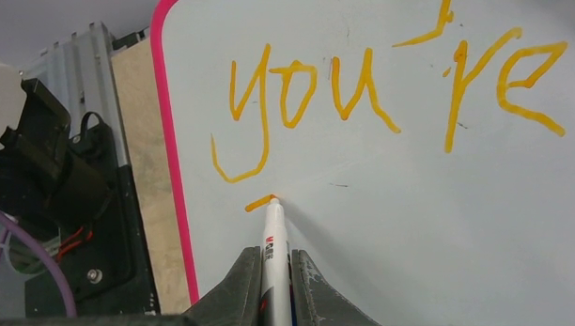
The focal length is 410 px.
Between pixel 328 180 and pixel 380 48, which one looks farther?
pixel 328 180

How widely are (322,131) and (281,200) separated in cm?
3.8

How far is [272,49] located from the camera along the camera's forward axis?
0.169 metres

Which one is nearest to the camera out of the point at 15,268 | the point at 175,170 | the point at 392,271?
the point at 392,271

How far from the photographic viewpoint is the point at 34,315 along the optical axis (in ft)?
1.199

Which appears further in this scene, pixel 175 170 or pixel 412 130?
pixel 175 170

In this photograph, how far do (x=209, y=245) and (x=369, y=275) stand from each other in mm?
81

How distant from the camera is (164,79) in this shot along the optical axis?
0.188 metres

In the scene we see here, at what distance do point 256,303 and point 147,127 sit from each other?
0.403 m

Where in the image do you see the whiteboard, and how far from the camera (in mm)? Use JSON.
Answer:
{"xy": [443, 240], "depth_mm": 168}

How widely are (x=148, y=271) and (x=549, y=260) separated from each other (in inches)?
12.37

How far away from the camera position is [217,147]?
0.189 metres

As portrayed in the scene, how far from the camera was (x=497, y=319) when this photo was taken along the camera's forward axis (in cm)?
16.7

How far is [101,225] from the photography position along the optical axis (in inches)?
15.39

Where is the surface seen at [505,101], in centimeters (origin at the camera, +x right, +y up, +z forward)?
(7.8, 2.2, 14.8)

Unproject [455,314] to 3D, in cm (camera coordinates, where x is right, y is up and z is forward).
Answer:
(7.3, -6.6, 17.3)

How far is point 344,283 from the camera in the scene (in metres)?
0.188

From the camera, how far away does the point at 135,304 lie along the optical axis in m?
0.347

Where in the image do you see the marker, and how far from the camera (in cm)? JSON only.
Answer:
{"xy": [274, 259], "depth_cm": 12.7}
